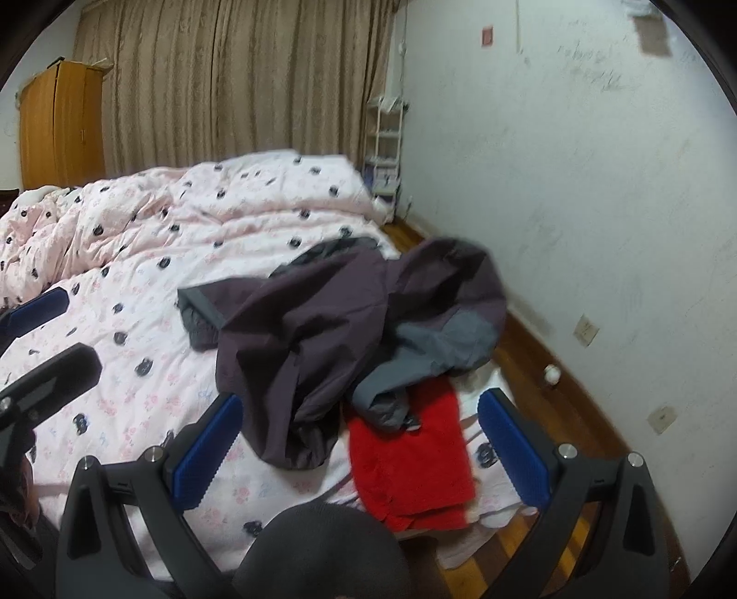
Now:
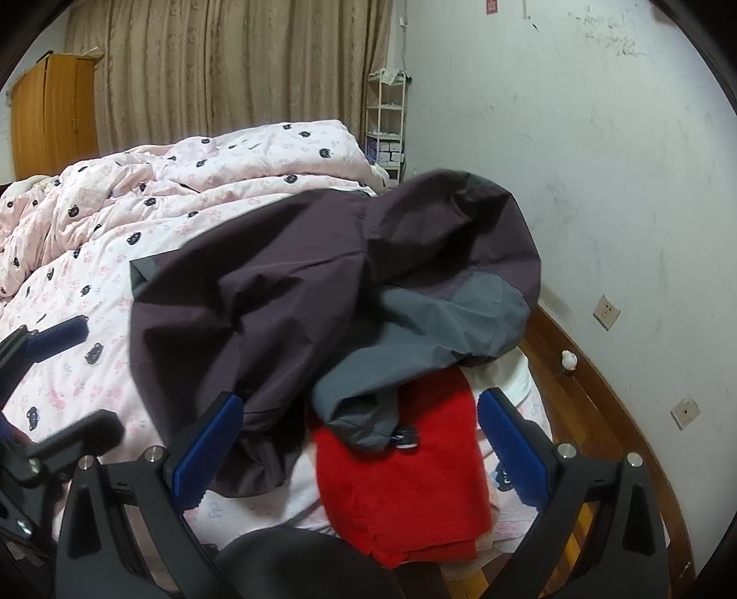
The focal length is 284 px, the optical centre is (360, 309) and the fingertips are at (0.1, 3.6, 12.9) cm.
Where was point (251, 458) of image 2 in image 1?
[303, 442]
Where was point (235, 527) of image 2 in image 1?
[280, 504]
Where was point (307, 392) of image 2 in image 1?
[348, 392]
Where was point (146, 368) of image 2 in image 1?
[238, 380]
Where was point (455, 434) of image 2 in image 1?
[446, 421]
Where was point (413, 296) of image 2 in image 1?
[417, 329]
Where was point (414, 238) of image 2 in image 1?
[417, 289]
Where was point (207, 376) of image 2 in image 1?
[271, 384]
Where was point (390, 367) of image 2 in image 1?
[404, 374]
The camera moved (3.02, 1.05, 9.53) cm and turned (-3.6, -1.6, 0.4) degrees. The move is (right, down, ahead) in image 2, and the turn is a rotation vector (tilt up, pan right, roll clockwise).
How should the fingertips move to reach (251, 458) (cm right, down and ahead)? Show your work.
Match in image 1: (303, 442)
Lens distortion: too large to triangulate
Depth by eye ~ 17.4 cm
Right of the camera ~ -7.9 cm
Down from the camera ~ 10.8 cm
Offset = (right, down, depth) - fingertips = (-7.9, 10.8, 17.4) - (0.1, 3.6, 12.9) = (-8.0, 7.2, 4.5) cm
If I closed now, would that point be between the fingertips? no
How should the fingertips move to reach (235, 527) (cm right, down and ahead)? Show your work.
Match in image 1: (280, 504)
Lens distortion: too large to triangulate
Depth by eye ~ 17.9 cm
Right of the camera ~ -11.2 cm
Down from the camera ~ 19.5 cm
Offset = (right, down, depth) - fingertips = (-11.2, 19.5, 17.9) - (0.1, 3.6, 12.9) = (-11.3, 15.9, 5.0) cm
If I closed now, would that point be between the fingertips? no
